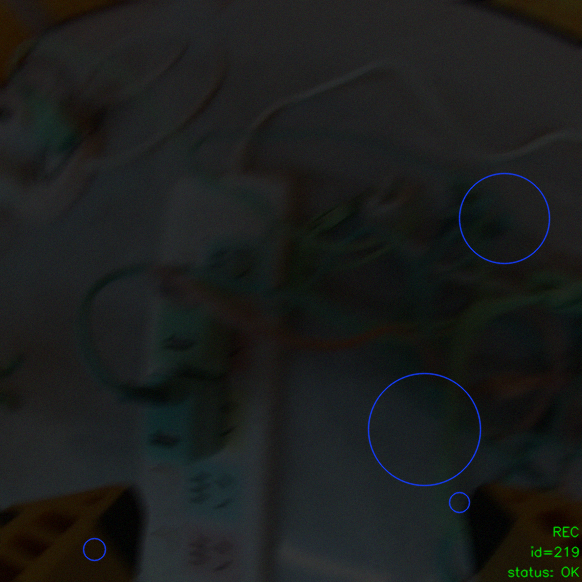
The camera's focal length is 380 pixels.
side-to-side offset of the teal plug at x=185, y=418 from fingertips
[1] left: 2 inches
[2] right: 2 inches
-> 1
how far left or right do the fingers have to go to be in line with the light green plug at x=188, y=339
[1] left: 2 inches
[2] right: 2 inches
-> 1
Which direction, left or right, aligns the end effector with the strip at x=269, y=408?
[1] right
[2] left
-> 2
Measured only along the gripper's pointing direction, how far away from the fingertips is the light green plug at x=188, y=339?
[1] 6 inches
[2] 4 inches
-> 2
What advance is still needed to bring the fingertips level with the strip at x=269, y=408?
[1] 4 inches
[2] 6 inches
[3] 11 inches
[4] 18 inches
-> 1
